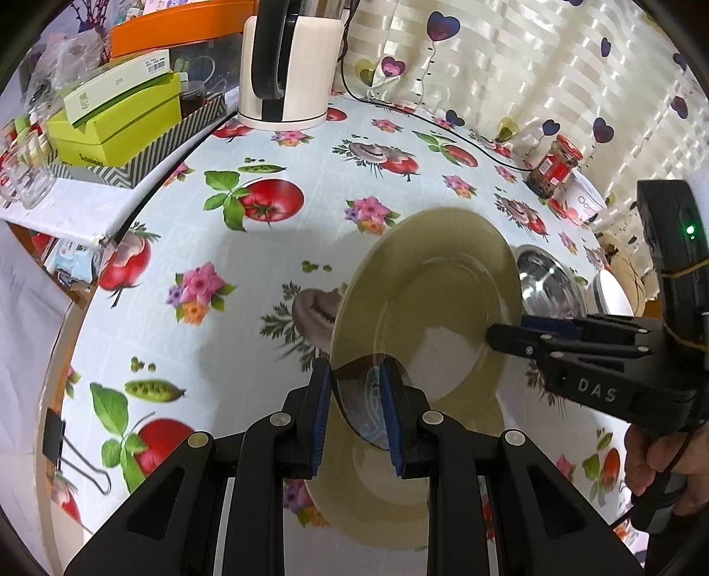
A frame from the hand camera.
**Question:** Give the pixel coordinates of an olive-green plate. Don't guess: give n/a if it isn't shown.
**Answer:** (434, 305)

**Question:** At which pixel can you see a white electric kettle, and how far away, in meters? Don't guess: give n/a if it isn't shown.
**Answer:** (288, 67), 0.244 metres

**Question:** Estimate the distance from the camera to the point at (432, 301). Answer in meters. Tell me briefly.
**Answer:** That's 0.159 metres.

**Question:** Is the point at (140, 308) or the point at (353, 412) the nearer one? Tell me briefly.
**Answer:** The point at (353, 412) is nearer the lens.

